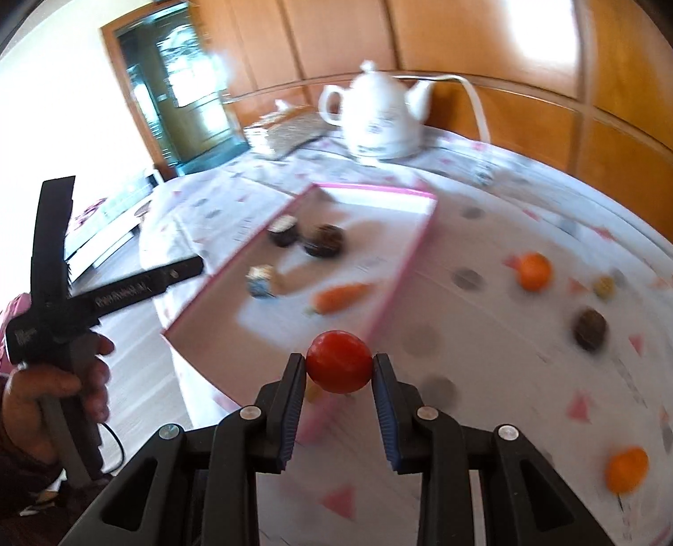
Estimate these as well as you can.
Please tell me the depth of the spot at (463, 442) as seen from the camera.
0.059 m
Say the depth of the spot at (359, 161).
0.495 m
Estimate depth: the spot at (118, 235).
1.780 m
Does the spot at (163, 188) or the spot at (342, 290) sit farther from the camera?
The spot at (163, 188)
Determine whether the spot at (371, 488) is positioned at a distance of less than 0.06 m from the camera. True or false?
False
